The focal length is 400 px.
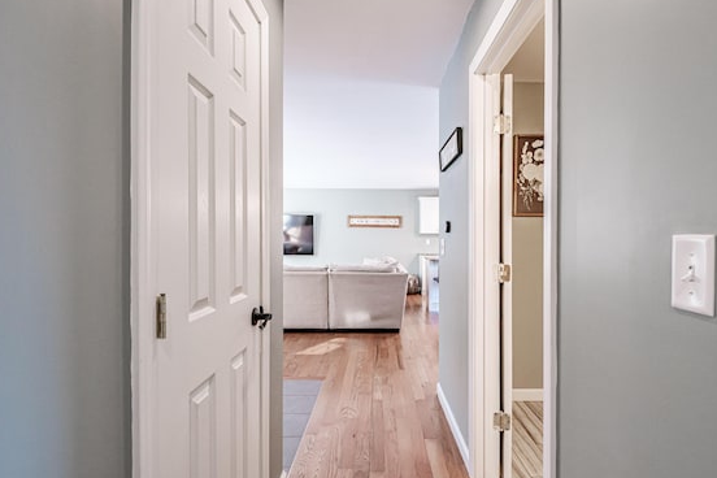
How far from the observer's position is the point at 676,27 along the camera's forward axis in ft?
2.01

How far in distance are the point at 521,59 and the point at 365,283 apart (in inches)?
128

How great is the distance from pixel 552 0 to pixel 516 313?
237cm

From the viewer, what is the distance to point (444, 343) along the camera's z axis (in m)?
2.80

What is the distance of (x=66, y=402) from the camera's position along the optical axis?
63 centimetres

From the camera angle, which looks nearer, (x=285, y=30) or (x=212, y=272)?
(x=212, y=272)

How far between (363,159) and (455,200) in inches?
144

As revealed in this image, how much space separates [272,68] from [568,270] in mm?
1448

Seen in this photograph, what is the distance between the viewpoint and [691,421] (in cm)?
58

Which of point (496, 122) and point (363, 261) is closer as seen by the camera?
point (496, 122)

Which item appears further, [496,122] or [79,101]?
[496,122]

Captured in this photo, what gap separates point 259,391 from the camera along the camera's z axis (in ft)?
5.00

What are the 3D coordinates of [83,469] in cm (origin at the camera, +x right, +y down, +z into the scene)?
(-45, 38, 67)

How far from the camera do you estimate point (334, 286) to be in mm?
5123

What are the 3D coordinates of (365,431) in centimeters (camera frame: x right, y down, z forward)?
(5, 118, 243)

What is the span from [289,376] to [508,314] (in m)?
2.21

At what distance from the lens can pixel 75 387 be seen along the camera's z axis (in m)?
0.65

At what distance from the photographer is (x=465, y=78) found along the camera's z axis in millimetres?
2160

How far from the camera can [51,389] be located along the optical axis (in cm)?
60

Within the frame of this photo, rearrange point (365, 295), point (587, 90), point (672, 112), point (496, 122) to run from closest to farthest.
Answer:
point (672, 112) → point (587, 90) → point (496, 122) → point (365, 295)

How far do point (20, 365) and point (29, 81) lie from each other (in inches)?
15.1

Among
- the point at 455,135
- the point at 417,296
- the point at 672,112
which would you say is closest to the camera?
the point at 672,112

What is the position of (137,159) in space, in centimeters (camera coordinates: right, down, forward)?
(-43, -15, 79)
